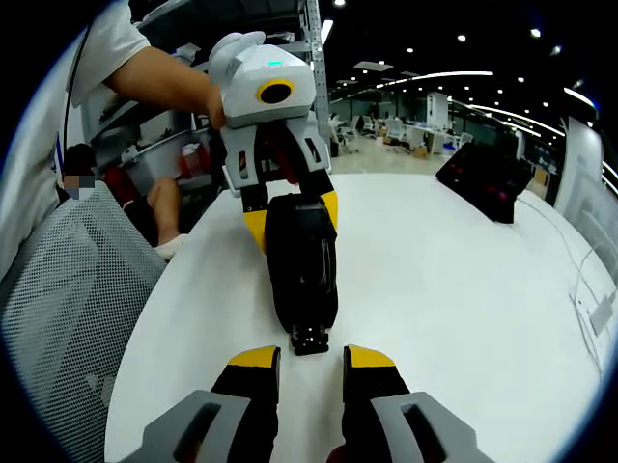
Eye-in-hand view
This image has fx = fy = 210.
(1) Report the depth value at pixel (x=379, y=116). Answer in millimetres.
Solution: 4415 millimetres
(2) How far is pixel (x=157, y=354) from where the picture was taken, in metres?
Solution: 0.122 metres
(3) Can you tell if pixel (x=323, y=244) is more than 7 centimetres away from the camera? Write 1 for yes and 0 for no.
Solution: 1
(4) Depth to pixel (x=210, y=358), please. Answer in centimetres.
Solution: 12.7 centimetres
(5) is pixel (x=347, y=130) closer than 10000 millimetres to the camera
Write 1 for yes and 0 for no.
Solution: 1
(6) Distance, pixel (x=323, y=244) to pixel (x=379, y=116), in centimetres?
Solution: 575.8 centimetres
